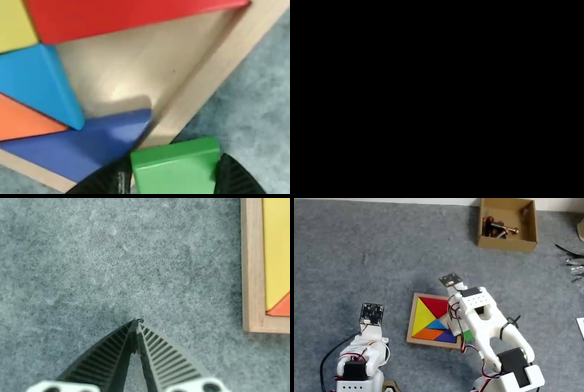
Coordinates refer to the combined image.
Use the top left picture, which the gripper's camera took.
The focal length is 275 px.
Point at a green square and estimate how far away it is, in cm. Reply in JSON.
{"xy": [176, 168], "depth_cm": 10.8}
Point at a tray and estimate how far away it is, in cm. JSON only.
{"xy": [227, 67], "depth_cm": 9.3}
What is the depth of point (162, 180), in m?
0.111
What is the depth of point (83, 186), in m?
0.098
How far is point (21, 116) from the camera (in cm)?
10.5
